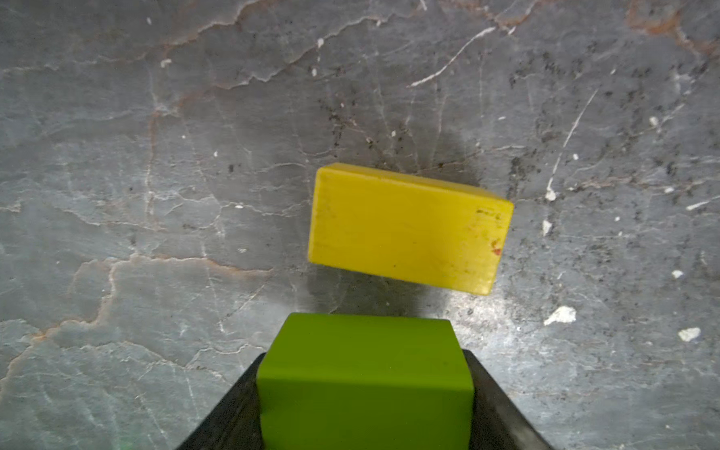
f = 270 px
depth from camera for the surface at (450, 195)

around 7.9 centimetres

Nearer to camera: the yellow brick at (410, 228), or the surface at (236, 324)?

the yellow brick at (410, 228)

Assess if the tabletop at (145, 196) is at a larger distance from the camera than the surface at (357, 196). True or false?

true

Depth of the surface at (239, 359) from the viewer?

around 13.8 centimetres

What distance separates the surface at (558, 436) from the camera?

around 13.0 centimetres

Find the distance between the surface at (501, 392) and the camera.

around 7.7 centimetres

